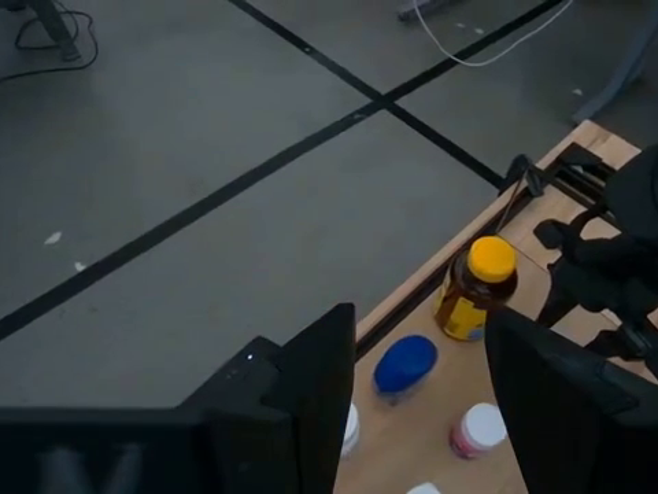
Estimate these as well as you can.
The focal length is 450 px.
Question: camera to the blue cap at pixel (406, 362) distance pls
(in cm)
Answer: 41.2 centimeters.

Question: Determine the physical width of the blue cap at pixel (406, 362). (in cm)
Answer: 4.0 centimeters.

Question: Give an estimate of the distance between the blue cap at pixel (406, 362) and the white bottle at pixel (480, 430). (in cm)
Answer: 8.8 centimeters.

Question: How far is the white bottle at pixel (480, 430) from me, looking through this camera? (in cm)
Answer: 39.7 centimeters.

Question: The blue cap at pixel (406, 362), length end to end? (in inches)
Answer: 2.6 inches.

